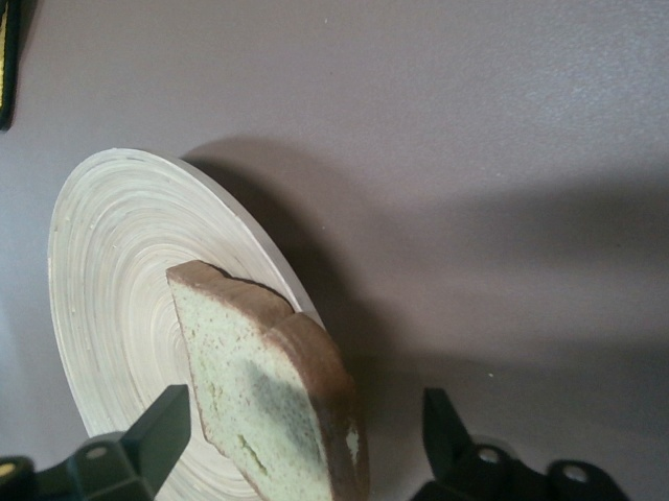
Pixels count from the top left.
Determine whether the gripper lies to the right or left of the plate at (138, 213) in image coordinates.

right

Relative to the bread at (277, 401), how far left/right, up/down and forward/back is the plate at (138, 213), using the camera's directions? I need it in cm.

left 10.2 cm / up 8.6 cm / forward 9.0 cm

